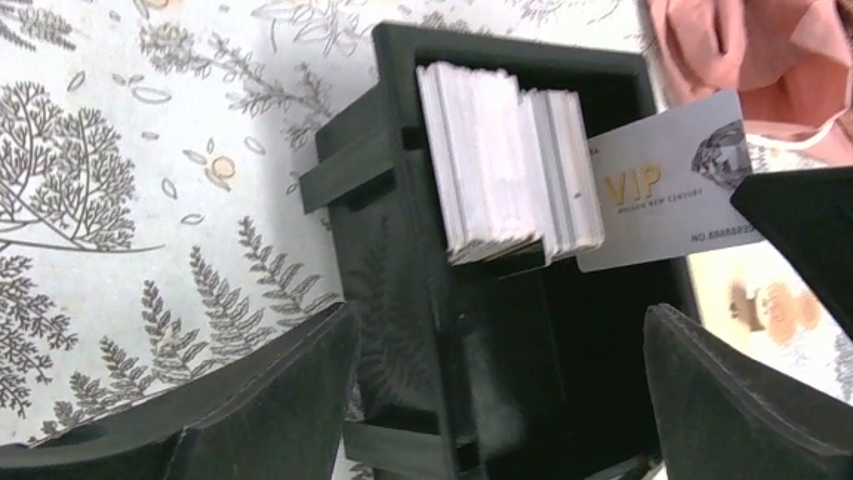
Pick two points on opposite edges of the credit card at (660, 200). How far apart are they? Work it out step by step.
True span ≈ 5.3 cm
Edges: (646, 117), (671, 258)
Span in the image = √((671 − 646)² + (258 − 117)²) = 143 px
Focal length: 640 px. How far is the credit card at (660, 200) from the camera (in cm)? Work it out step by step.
Distance from the camera = focal length × true span / span in the image = 640 × 5.3 / 143 = 23.7 cm
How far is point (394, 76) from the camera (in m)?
0.176
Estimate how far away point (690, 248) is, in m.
0.224
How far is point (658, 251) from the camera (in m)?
0.233
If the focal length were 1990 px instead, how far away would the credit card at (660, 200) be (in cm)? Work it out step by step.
Distance from the camera = focal length × true span / span in the image = 1990 × 5.3 / 143 = 73.8 cm
